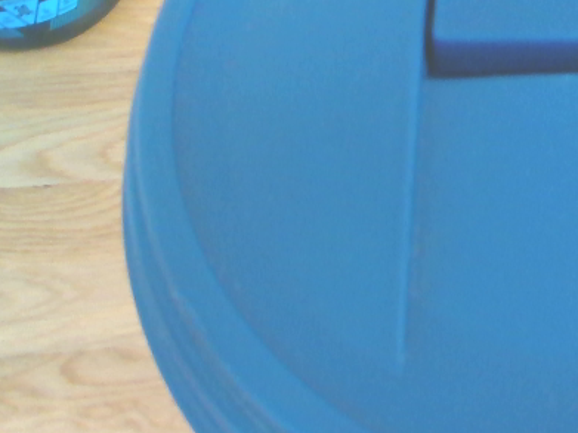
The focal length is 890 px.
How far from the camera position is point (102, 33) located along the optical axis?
548mm

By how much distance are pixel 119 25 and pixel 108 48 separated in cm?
1.7

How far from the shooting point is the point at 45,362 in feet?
1.426

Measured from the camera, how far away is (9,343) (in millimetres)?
443

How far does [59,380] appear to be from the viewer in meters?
0.428

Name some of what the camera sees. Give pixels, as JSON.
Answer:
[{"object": "blue lid", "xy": [493, 271]}]

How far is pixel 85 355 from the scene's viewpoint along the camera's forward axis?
1.422ft

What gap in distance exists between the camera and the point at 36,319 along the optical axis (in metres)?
0.448

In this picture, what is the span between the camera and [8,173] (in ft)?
1.642

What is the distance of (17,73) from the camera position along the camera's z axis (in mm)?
540

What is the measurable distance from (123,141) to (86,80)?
5.2cm

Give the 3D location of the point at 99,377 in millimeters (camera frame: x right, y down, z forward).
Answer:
(-88, 76, 426)

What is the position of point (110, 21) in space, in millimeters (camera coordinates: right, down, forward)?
(-106, -116, 552)

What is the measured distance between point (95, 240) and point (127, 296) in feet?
0.130
